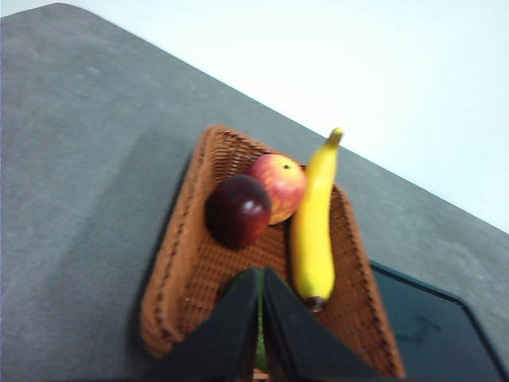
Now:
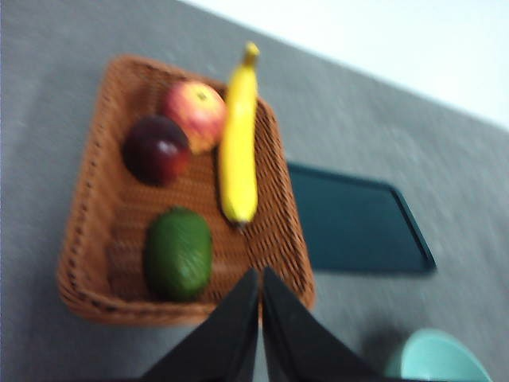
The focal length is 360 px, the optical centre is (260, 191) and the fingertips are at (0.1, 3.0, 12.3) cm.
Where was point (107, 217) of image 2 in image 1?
[186, 267]
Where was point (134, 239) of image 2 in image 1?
[205, 297]
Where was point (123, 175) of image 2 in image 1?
[201, 232]
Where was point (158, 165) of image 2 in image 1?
[240, 223]
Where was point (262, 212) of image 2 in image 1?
[338, 296]
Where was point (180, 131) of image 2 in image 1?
[265, 194]
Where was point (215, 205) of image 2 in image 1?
[285, 279]
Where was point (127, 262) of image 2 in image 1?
[196, 319]
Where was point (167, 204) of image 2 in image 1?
[237, 269]
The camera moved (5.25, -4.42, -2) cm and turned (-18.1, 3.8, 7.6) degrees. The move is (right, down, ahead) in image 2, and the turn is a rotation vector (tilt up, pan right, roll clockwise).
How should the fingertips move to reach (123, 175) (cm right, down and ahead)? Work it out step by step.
In image 1: (201, 232)
Lens distortion: small
Without the rotation = (201, 232) rotated by (18.1, -3.8, -7.6) degrees = (174, 127)
Parallax in x = 174 - 123 = 51 px
Pixels from centre = 174 - 260 = -86 px
Depth = (focal length · move right - pixels from centre · move ahead) / parallax = (360 · 5.25 - (-86) · (-2)) / 51 = (1890 - 172) / 51 = 1718 / 51 = 33.7 cm
Right of the camera = (x - centre x) · depth / focal length = (123 - 260) · 33.7 / 360 = -12.8 cm
Down from the camera = (y - centre y) · depth / focal length = (175 - 191) · 33.7 / 360 = -1.5 cm
From the fingertips = (right, down, depth) - fingertips = (-12.8, -1.5, 33.7) - (0.1, 3.0, 12.3) = (-12.9, -4.5, 21.4) cm
Would the fingertips close on that exact spot? no
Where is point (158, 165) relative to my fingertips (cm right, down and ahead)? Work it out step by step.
In image 1: (240, 223)
Lens distortion: small
Without the rotation = (240, 223) rotated by (18.1, -3.8, -7.6) degrees = (212, 112)
Parallax in x = 212 - 158 = 54 px
Pixels from centre = 212 - 260 = -48 px
Depth = (focal length · move right - pixels from centre · move ahead) / parallax = (360 · 5.25 - (-48) · (-2)) / 54 = (1890 - 96) / 54 = 1794 / 54 = 33.2 cm
Right of the camera = (x - centre x) · depth / focal length = (158 - 260) · 33.2 / 360 = -9.4 cm
Down from the camera = (y - centre y) · depth / focal length = (165 - 191) · 33.2 / 360 = -2.4 cm
From the fingertips = (right, down, depth) - fingertips = (-9.4, -2.4, 33.2) - (0.1, 3.0, 12.3) = (-9.5, -5.4, 20.9) cm
Would the fingertips close on that exact spot? no
